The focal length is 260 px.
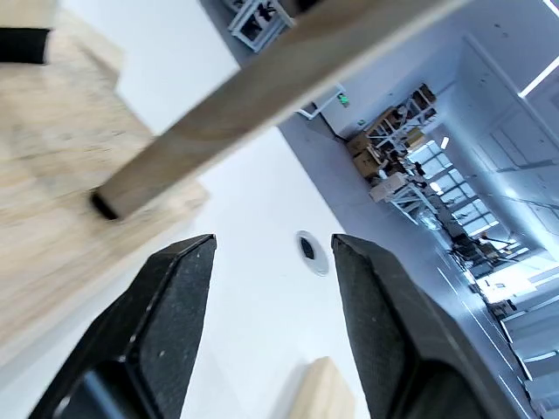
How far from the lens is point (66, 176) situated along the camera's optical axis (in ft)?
0.373

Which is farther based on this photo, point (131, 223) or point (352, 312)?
point (131, 223)

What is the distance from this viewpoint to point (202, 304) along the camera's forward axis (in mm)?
90

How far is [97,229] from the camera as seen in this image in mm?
111

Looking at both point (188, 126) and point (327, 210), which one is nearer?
point (188, 126)

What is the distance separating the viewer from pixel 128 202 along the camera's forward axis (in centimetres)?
11.2

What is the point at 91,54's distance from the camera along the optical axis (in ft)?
0.546

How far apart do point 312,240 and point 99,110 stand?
0.746 feet

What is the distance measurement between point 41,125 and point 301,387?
20.4 centimetres

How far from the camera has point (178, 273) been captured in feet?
0.230

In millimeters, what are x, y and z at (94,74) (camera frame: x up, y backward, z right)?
(91, -159, -108)

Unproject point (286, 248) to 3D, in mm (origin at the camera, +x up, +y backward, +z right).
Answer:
(-21, -260, 11)

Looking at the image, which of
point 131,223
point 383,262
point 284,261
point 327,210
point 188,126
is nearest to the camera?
point 383,262

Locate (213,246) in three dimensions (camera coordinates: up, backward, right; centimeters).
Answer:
(-0.8, -10.3, -2.4)

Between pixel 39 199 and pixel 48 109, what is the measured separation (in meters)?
0.053

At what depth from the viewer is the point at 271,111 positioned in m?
0.083

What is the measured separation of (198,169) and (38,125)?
0.267 ft

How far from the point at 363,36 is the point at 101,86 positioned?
15.7 centimetres

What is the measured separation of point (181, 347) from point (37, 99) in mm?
136

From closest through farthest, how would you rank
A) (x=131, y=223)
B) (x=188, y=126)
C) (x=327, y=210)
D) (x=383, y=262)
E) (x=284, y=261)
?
(x=383, y=262) → (x=188, y=126) → (x=131, y=223) → (x=284, y=261) → (x=327, y=210)

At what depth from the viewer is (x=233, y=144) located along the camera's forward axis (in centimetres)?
9.1

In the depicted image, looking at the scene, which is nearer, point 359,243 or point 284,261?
point 359,243

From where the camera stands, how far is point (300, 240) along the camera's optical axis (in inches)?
11.37
